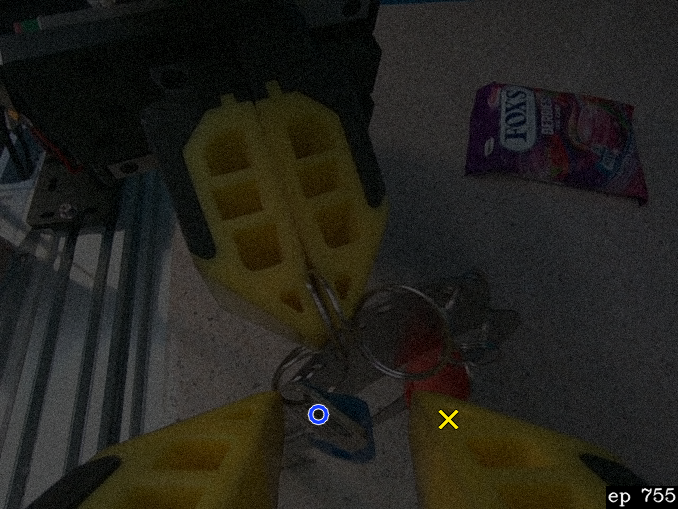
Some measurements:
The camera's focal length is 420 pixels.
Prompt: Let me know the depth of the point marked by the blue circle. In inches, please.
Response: about 4.5 inches

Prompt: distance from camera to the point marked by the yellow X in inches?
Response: about 2.9 inches

